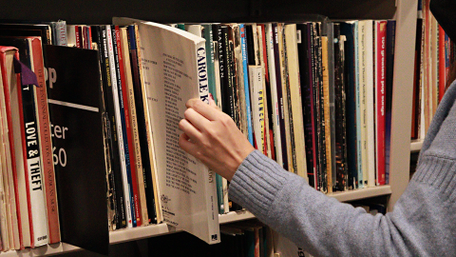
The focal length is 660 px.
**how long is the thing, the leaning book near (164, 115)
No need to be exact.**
31 cm.

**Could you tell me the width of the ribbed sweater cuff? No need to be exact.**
8 cm.

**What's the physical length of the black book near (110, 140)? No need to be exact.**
30 cm.

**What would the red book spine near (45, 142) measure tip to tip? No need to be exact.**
29 cm.

